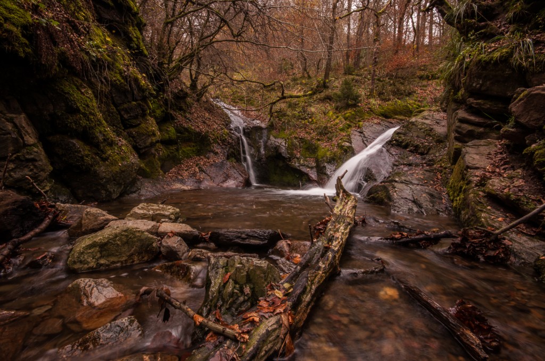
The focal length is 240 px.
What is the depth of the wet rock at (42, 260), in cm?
322.9
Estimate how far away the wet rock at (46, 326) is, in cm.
220.9
